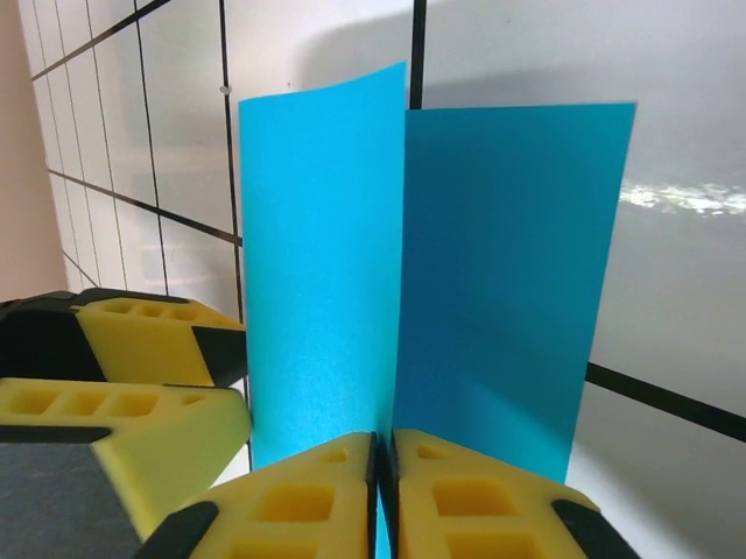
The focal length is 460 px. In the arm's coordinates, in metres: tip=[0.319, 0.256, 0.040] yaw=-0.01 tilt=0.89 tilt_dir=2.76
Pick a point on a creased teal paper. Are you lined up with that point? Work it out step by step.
Creased teal paper: at (511, 191)
Going straight down, the gripper lands at: (460, 416)
Gap right in the picture ≈ 0.013 m
Gap up in the picture ≈ 0.051 m
Picture right, in the arm's axes = (cos(yaw), sin(yaw)) = (cos(-0.01), sin(-0.01)) = (1.000, -0.010)
Picture up, in the arm's axes = (-sin(yaw), cos(yaw)) = (0.010, 1.000)
Move = gap right × picture right + gap up × picture up = 0.013 × (1.000, -0.010) + 0.051 × (0.010, 1.000) = (0.014, 0.051) m
Goal = tip + move = (0.319, 0.256) + (0.014, 0.051) = (0.333, 0.307) m
Distance to move = √(0.014² + 0.051²) = 0.053 m
Lined up (within 0.02 m)? 0.053 ≥ 0.02, so no
